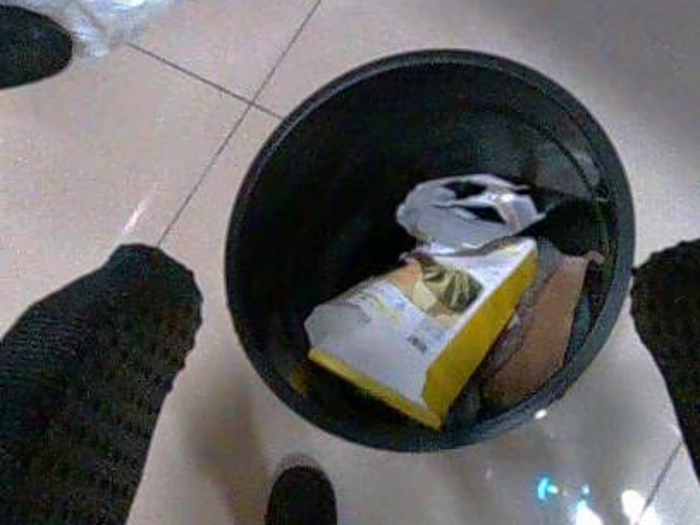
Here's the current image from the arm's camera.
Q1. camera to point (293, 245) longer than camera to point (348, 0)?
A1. no

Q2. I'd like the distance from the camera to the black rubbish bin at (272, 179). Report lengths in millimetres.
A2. approximately 480 millimetres

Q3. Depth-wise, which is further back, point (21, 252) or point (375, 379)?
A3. point (21, 252)

